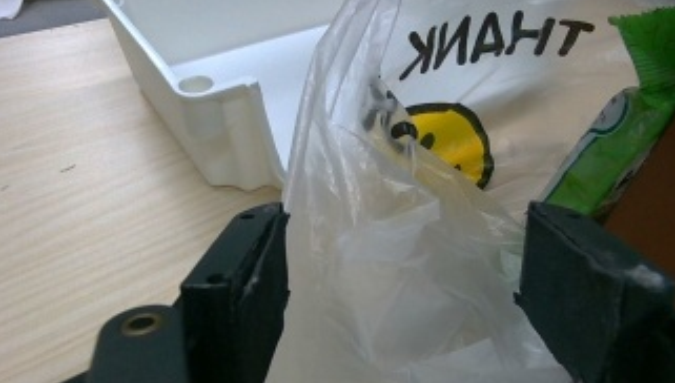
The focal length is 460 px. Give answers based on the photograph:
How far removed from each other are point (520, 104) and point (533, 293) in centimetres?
22.9

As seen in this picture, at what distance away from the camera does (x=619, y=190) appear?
140 mm

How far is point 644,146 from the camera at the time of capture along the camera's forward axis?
0.13m

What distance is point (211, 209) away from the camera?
0.871ft

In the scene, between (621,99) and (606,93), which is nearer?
(621,99)

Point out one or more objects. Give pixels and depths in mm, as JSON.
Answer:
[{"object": "white tray", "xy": [186, 13], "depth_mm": 363}]

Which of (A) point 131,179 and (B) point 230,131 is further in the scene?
(A) point 131,179

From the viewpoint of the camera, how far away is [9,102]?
339 mm

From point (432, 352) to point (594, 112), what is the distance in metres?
0.20

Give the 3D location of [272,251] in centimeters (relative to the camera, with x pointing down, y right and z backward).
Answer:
(1.2, -1.3, -9.0)

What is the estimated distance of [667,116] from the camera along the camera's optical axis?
117 mm

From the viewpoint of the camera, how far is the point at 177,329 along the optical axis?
6.6 centimetres

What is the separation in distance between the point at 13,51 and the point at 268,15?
0.21m

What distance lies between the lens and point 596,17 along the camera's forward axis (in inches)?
9.68

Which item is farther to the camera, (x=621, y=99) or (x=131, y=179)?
(x=131, y=179)

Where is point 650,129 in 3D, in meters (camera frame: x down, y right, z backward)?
(-0.018, 0.089, -0.123)

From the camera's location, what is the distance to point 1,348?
0.673ft

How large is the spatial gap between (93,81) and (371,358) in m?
0.30
